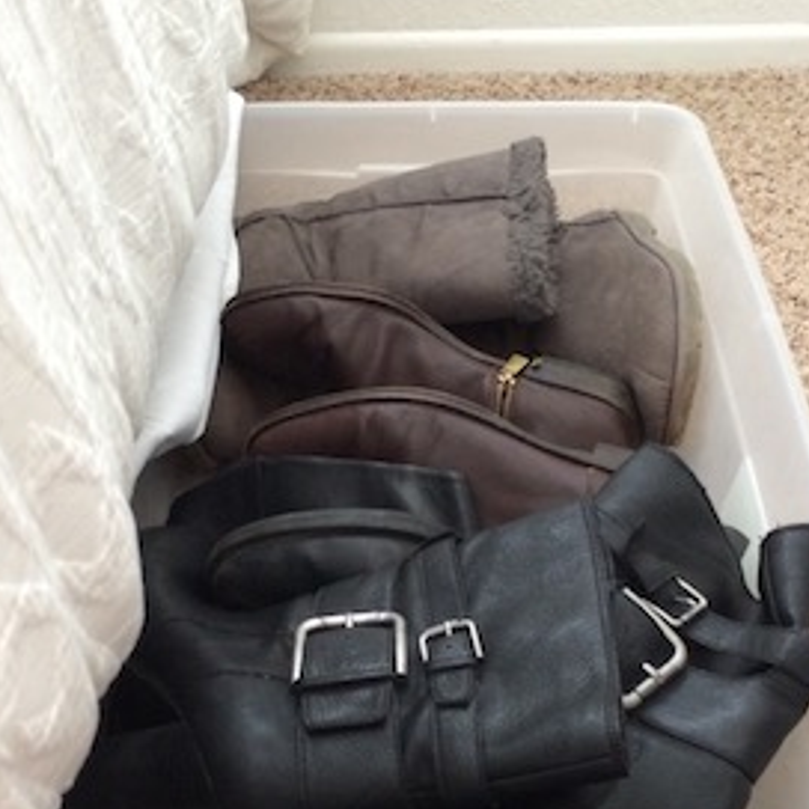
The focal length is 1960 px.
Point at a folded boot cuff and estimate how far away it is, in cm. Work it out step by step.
Pixel: (530, 233)
Edge pixels: (527, 141), (536, 319)
Span in pixels = sqrt((536 - 527)**2 + (319 - 141)**2) = 178 px
Physical span ~ 11.7 cm
Distance = focal length * physical span / span in pixels = 1960 * 11.7 / 178 = 128.8 cm
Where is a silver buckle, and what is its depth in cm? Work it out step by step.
Pixel: (655, 667)
Edge pixels: (652, 694), (655, 605)
Span in pixels = sqrt((655 - 652)**2 + (694 - 605)**2) = 89 px
Physical span ~ 4.7 cm
Distance = focal length * physical span / span in pixels = 1960 * 4.7 / 89 = 103.5 cm
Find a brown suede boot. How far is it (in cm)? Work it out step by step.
Pixel: (423, 239)
Edge pixels: (239, 248), (557, 227)
Span in pixels = sqrt((557 - 239)**2 + (248 - 227)**2) = 319 px
Physical span ~ 21.2 cm
Distance = focal length * physical span / span in pixels = 1960 * 21.2 / 319 = 130.3 cm
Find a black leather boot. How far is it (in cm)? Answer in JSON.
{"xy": [679, 792], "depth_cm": 100.8}
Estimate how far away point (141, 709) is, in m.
1.068
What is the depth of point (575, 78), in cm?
168.1
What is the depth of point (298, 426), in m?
1.214
